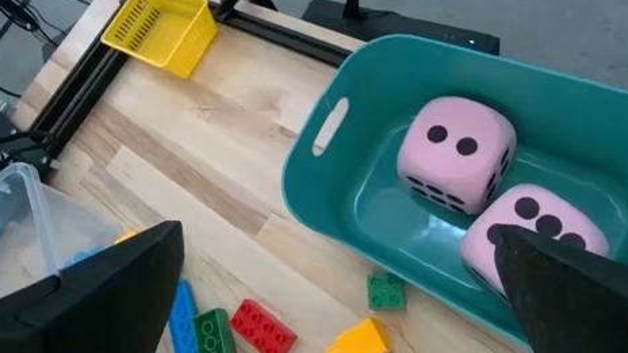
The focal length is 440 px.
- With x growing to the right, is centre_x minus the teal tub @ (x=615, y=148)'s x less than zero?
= yes
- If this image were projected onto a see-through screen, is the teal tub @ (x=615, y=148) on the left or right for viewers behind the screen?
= left
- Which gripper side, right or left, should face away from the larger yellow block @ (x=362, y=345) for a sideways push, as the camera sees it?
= left
